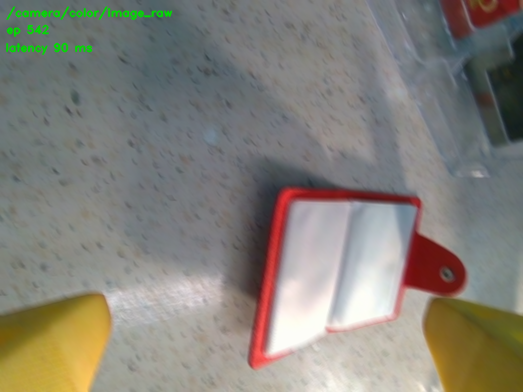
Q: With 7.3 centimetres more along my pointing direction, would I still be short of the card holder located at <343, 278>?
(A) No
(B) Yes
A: B
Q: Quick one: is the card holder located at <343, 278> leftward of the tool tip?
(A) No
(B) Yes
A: A
